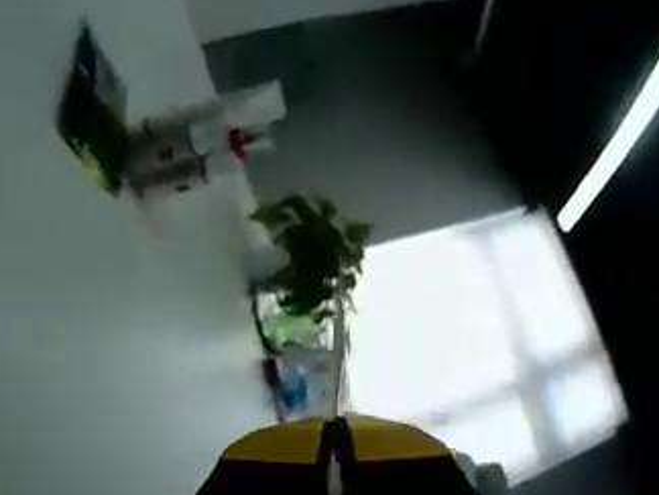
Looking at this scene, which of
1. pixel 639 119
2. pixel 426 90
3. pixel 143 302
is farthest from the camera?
pixel 426 90

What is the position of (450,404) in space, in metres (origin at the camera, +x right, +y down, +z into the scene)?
(0.721, 0.948, 2.409)

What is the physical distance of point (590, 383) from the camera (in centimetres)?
237.5

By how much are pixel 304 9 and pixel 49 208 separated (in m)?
3.008

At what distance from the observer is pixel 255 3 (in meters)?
2.621

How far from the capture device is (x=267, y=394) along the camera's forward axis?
0.995 metres

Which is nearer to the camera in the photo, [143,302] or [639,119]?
[143,302]

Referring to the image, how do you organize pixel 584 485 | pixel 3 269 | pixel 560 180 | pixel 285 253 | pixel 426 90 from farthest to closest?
pixel 426 90
pixel 560 180
pixel 584 485
pixel 285 253
pixel 3 269

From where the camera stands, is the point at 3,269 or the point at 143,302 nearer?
the point at 3,269

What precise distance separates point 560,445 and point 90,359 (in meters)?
2.795

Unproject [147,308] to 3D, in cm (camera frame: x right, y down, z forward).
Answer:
(-18.5, 6.4, 41.1)

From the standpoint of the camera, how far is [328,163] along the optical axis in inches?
121.24

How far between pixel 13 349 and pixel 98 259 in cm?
14.7

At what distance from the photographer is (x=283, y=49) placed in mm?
3552

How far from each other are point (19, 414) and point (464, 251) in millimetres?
2847

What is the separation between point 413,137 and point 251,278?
7.619 ft

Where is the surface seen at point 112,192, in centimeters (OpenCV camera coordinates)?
(-20.8, -5.0, 37.5)

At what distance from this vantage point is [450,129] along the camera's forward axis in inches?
125.87

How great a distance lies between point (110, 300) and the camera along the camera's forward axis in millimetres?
333

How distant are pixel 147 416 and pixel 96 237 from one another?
0.162 m

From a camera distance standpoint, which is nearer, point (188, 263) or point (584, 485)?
point (188, 263)

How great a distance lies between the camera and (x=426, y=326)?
8.574ft

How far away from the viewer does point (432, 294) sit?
8.856 ft
